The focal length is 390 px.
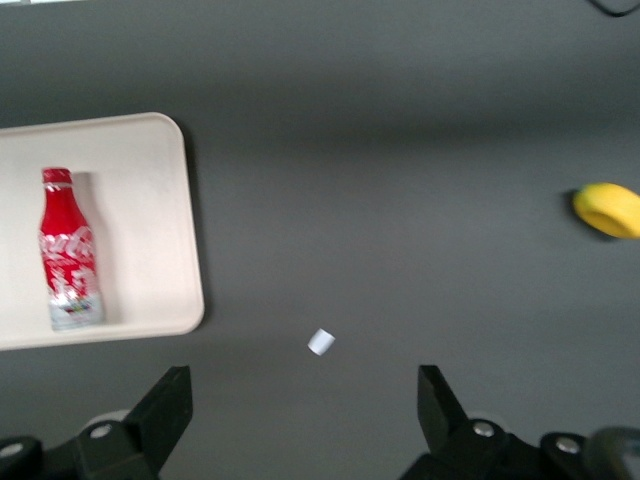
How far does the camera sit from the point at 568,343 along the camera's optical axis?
47.4 centimetres

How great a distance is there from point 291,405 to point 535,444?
0.312 m

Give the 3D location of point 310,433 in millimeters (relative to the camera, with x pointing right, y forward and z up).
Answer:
(-18, 486, -245)

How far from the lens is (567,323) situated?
473mm

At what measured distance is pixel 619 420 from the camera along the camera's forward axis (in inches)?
18.83

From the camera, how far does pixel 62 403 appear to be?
49.0 cm

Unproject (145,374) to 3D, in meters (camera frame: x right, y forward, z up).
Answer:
(-0.228, 0.486, -0.170)

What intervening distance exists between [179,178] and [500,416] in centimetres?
49.8

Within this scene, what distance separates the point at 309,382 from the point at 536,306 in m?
0.297

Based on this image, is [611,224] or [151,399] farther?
[611,224]

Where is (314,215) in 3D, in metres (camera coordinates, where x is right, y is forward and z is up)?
(-0.012, 0.471, 0.031)

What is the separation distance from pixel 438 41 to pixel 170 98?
330 millimetres

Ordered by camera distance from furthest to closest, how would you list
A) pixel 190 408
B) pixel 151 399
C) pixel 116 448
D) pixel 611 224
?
pixel 611 224
pixel 190 408
pixel 151 399
pixel 116 448

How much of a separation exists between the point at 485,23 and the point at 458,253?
27.7cm

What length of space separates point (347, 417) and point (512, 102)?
43.7 centimetres

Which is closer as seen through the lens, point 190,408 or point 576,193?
point 190,408

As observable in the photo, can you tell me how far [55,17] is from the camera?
46.3 centimetres

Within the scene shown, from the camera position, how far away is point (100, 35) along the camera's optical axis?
1.519 feet

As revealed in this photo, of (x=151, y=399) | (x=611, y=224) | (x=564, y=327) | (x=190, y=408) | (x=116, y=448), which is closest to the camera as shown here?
(x=116, y=448)

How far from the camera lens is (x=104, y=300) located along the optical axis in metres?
0.482

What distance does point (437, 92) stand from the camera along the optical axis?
460 millimetres

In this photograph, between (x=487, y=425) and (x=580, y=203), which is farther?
(x=580, y=203)

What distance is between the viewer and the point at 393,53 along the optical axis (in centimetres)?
45.8
